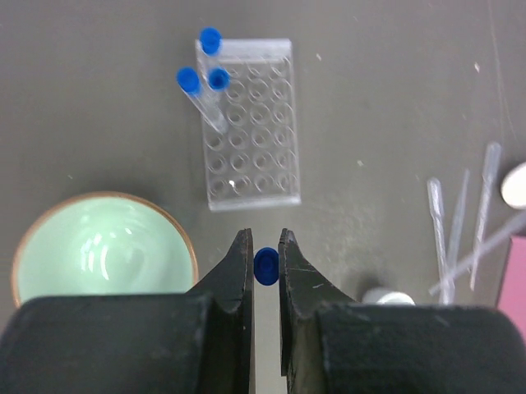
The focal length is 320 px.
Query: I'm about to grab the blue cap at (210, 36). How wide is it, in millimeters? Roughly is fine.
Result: 13 mm.
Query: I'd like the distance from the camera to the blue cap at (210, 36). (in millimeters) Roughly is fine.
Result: 197 mm.
